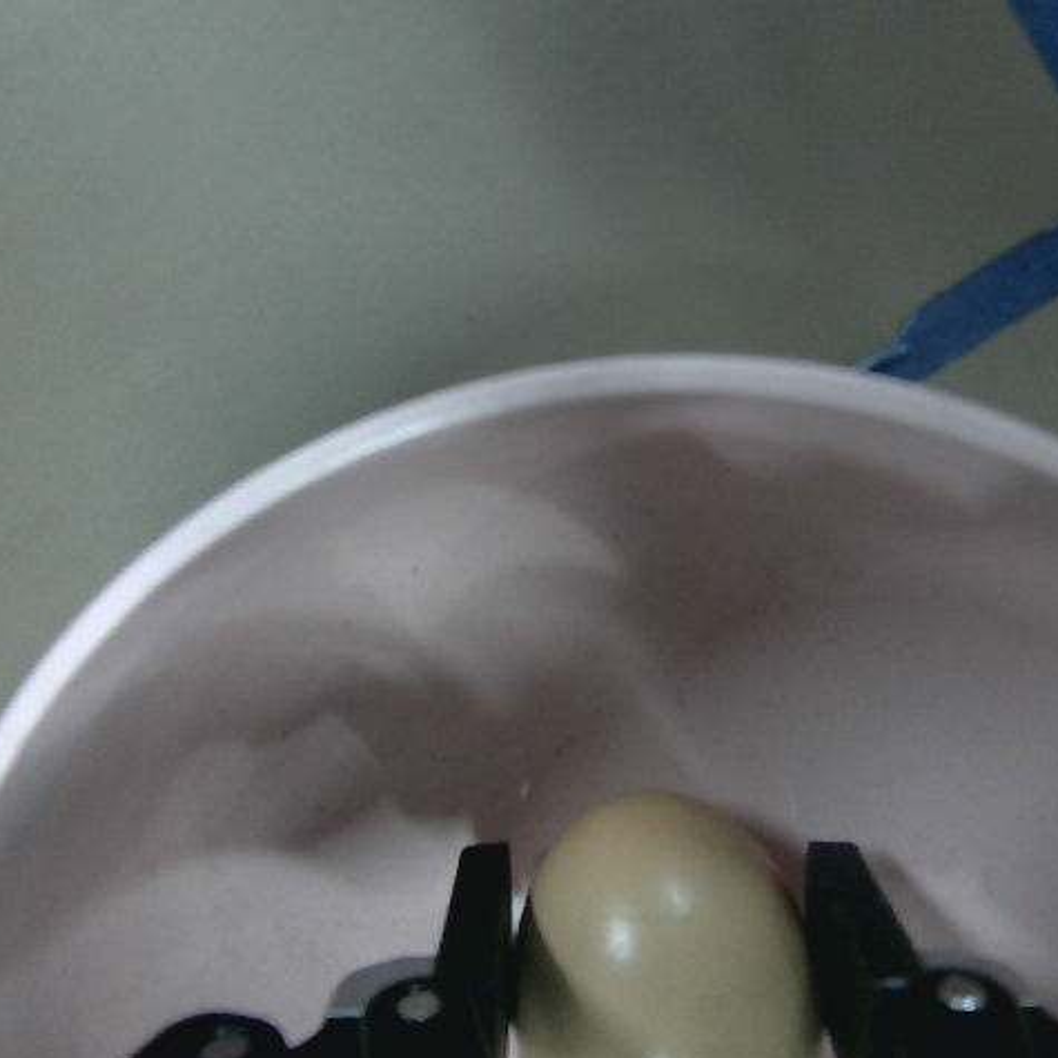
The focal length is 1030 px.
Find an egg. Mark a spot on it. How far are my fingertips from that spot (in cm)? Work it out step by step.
Where the fingertips would meet: pixel (656, 907), depth ≈ 16.0 cm
Egg: pixel (662, 934), depth ≈ 12.7 cm
Ahead = object depth − fingertip depth = 12.7 − 16.0 = -3.3 cm
Right of the fingertips ≈ -0.2 cm
Down from the fingertips ≈ -0.9 cm
Straight-line distance = √(ahead² + right² + down²) = √((-3.3)² + (-0.2)² + (-0.9)²) = 3.4 cm
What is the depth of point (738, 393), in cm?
14.6
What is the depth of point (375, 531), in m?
0.146
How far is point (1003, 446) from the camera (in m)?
0.155
